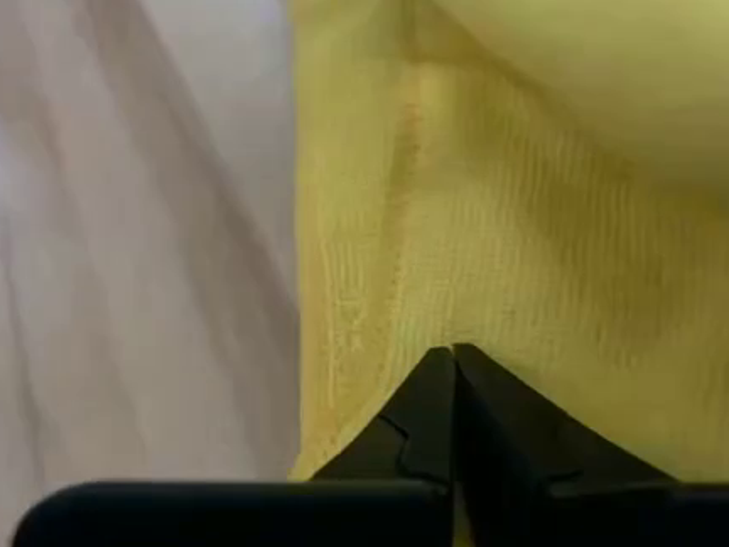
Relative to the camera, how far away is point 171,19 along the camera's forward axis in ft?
0.53

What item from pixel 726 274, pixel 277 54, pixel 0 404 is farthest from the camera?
pixel 277 54

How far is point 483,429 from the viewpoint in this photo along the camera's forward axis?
7.8cm

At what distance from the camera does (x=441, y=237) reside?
0.379 feet

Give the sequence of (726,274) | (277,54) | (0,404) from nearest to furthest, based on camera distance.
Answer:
(726,274) → (0,404) → (277,54)

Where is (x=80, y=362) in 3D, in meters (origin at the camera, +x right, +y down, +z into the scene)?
(-0.062, 0.019, 0.122)

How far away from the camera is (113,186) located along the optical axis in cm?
14.0

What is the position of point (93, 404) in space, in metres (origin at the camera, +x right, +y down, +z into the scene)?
(-0.056, 0.027, 0.117)

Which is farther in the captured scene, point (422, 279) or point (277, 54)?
point (277, 54)

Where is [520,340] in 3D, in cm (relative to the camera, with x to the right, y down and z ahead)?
(3.0, 1.3, 10.3)

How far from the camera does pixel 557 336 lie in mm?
103

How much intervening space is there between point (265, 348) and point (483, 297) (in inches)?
1.76

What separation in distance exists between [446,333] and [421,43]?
75mm

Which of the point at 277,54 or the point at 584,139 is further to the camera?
the point at 277,54

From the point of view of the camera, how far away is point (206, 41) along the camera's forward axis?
154 mm

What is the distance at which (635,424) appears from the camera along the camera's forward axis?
0.313 feet

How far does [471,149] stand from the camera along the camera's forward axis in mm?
123

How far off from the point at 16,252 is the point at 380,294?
95 millimetres

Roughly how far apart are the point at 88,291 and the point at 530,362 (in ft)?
0.33

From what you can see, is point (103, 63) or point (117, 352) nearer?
point (117, 352)

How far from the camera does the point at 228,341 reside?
0.372 ft

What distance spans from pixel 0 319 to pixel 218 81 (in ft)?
0.26

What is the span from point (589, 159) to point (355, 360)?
0.07 m
